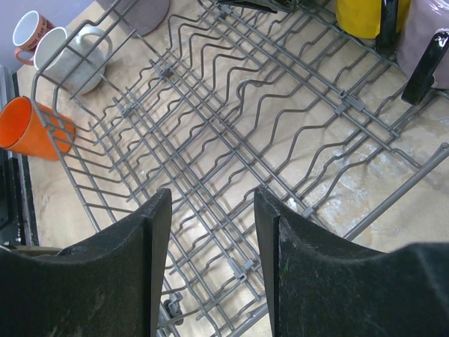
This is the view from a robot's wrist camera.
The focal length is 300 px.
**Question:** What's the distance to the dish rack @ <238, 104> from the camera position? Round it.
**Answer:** approx. 0.38 m

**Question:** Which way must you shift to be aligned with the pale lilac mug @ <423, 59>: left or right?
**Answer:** right

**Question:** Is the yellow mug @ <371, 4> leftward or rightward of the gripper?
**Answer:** right

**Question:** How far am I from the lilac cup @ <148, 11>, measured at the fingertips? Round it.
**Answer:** approx. 0.41 m

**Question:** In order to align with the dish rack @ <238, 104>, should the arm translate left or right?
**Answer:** right

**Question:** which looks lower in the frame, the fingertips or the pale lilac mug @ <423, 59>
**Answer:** the fingertips

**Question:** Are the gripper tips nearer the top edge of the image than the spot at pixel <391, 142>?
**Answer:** no

